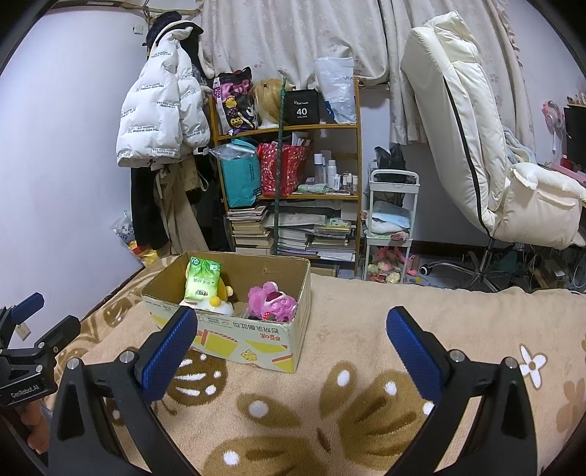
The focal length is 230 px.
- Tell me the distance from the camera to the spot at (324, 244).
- 1.15 metres
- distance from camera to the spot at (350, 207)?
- 1.07 metres
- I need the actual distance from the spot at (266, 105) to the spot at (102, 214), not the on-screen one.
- 1.05 metres
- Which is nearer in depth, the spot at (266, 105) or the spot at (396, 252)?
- the spot at (266, 105)
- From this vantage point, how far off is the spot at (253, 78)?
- 0.96 metres
